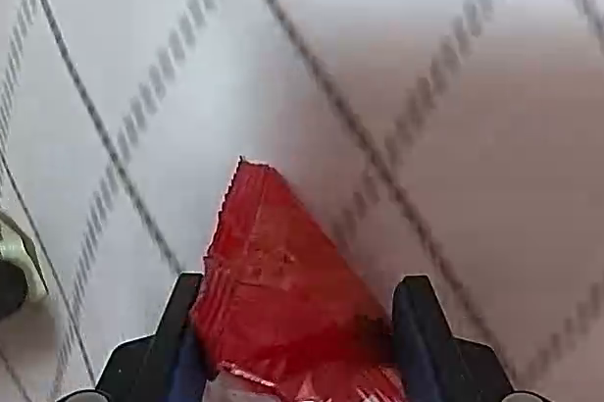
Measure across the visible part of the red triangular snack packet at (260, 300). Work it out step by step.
Physical size ≈ 3.3 cm
Edges: (189, 316), (362, 278)
Apparent size = √((362 − 189)² + (316 − 278)²) = 177 px
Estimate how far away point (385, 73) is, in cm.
12.7
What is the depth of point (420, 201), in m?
0.13
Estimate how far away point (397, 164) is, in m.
0.13
